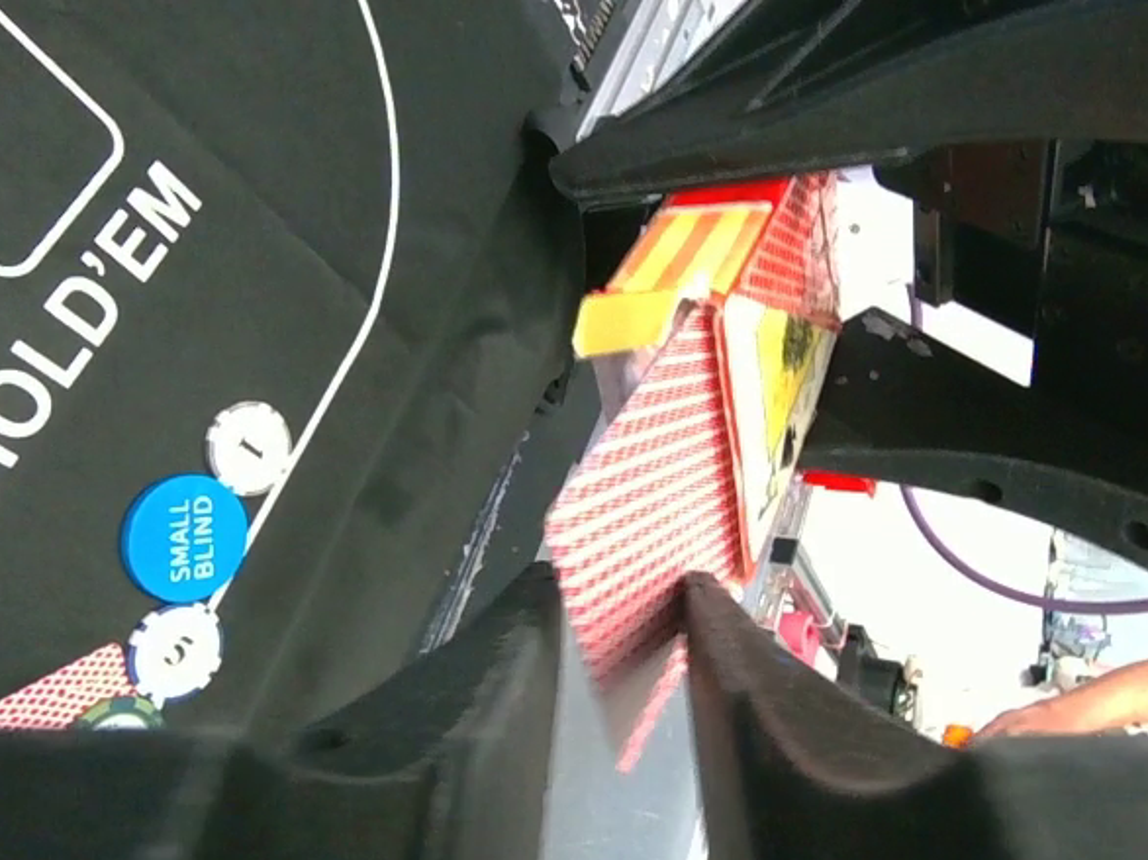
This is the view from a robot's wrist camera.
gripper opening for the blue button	47 mm
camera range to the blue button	330 mm
